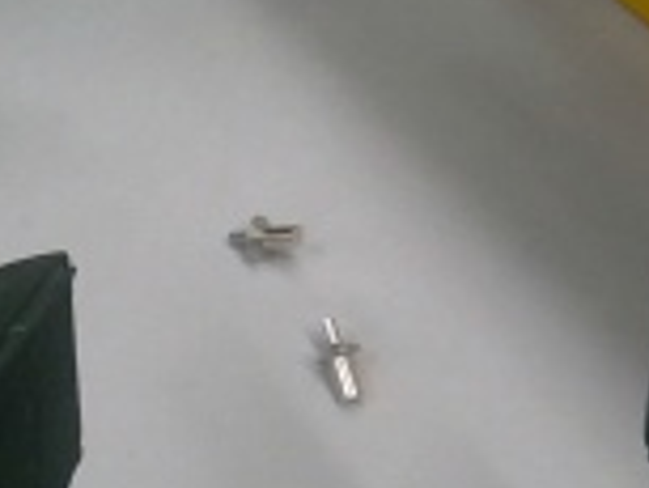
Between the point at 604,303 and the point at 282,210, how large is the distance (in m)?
0.07

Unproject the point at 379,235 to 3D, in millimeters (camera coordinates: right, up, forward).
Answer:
(12, 2, 204)

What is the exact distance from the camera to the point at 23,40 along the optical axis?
237 mm

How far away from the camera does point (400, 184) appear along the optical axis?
0.21 m

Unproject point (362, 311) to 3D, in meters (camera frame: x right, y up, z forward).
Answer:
(0.008, -0.014, 0.194)

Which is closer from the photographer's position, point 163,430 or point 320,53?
point 163,430

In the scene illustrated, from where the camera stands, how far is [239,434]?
17.9 centimetres

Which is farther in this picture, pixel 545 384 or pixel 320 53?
pixel 320 53

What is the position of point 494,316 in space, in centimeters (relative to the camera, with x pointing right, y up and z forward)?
(3.5, -1.5, 19.3)

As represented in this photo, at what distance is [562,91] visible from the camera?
22.7cm

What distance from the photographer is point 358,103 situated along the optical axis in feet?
0.74

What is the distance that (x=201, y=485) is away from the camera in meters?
0.17

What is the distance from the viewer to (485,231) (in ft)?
0.67

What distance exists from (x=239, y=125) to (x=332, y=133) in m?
0.02

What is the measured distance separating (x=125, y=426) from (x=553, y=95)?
0.418 feet

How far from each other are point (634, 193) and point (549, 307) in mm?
37

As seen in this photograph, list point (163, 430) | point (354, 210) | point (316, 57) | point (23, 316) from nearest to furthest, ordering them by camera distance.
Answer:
1. point (23, 316)
2. point (163, 430)
3. point (354, 210)
4. point (316, 57)

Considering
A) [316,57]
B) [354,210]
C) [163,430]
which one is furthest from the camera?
[316,57]

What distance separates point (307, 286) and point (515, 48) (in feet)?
0.28

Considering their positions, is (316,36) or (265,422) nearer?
(265,422)

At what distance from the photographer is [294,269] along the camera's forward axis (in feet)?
0.66

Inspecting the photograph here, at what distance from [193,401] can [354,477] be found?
0.04m

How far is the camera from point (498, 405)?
0.18m
